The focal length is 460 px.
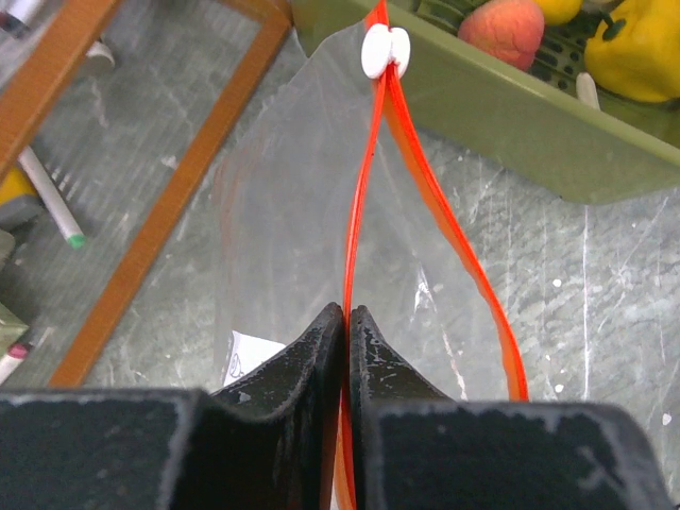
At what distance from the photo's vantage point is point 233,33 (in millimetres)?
424

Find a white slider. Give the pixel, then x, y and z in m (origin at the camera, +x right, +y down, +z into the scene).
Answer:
(385,52), at (0.014, -0.060, 0.136)

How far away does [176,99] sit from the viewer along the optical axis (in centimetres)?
41.6

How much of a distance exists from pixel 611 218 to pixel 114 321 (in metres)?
0.448

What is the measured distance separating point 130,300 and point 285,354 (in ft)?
1.053

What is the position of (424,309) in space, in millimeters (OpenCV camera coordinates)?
(76, 49, 404)

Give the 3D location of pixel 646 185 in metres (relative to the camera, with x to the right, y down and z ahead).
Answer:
(0.217, -0.049, 0.310)

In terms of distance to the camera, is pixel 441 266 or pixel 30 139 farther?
pixel 441 266

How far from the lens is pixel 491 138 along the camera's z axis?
0.349 metres

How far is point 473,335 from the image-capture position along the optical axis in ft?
1.320

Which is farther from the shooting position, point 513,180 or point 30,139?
point 513,180

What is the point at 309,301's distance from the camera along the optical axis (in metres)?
0.394

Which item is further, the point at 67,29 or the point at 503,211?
the point at 503,211

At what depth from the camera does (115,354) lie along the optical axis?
389 millimetres

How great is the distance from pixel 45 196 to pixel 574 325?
0.463m

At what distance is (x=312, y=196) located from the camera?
405 millimetres

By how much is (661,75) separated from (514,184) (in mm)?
142

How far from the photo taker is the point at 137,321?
393 mm
